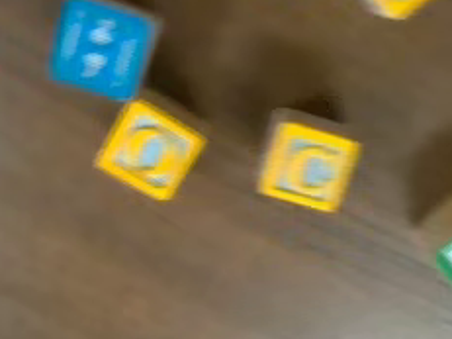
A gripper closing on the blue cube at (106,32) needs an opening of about 3.3 cm.
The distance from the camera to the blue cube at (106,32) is 22.5 cm.
